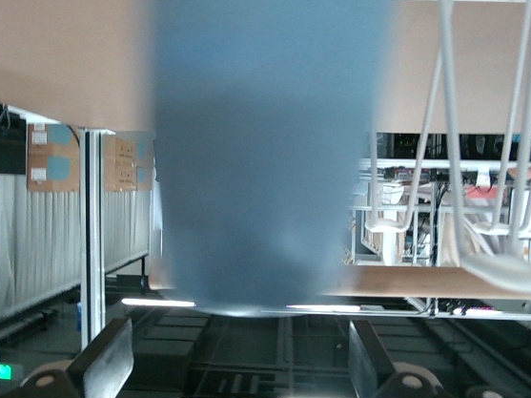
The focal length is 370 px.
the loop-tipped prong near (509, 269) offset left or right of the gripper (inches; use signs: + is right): 3.6
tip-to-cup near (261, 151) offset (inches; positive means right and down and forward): [0.4, -3.2, -1.3]
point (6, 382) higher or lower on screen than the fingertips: lower
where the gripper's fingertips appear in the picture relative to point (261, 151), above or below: below
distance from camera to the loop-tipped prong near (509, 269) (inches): 4.7
